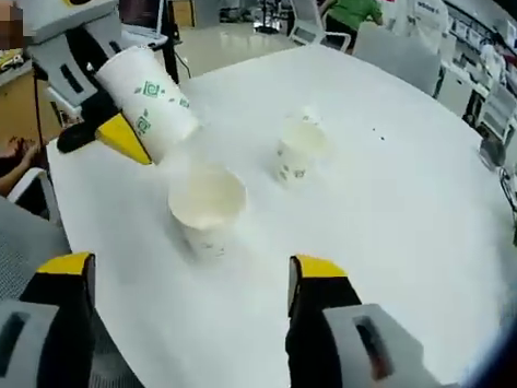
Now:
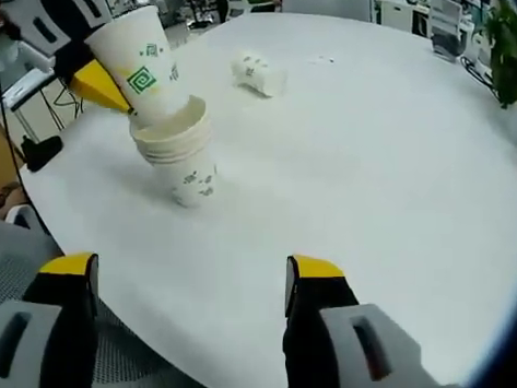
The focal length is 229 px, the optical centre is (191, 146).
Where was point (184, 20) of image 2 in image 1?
[252, 20]
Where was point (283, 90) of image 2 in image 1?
[324, 159]
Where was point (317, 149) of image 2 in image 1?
[329, 240]
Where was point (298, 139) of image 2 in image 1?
[317, 223]
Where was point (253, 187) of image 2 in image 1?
[257, 258]
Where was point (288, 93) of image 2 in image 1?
[327, 164]
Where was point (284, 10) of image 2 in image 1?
[354, 54]
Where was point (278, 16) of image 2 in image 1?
[344, 59]
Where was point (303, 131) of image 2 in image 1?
[324, 216]
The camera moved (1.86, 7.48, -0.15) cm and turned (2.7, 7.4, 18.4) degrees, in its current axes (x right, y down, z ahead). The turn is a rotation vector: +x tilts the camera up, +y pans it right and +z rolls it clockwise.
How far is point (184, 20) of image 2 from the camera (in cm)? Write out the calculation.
In image 1: (252, 20)
Lens distortion: too large to triangulate
Estimated depth: about 460.8 cm
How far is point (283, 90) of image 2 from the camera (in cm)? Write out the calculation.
In image 1: (324, 159)
Lens distortion: too large to triangulate
Estimated depth: about 38.5 cm
